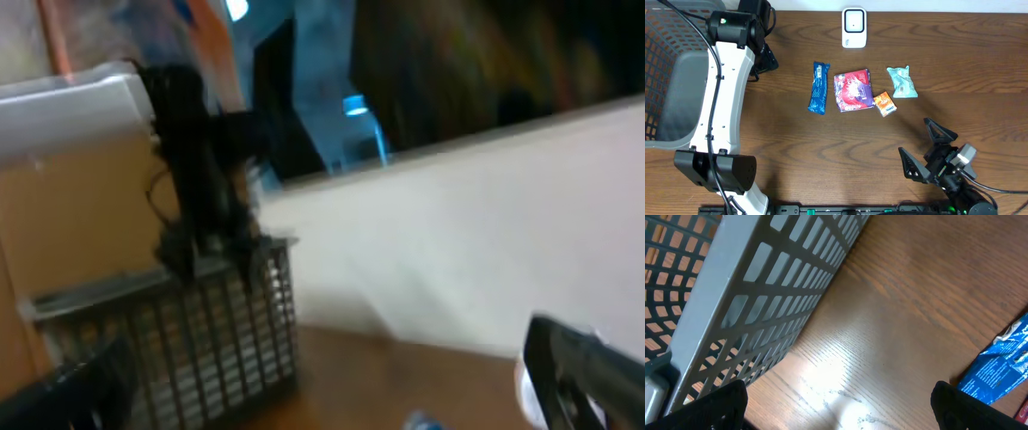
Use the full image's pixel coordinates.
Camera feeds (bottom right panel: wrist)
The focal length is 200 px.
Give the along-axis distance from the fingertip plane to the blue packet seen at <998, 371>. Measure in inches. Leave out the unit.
5.8

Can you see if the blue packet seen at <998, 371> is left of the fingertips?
no

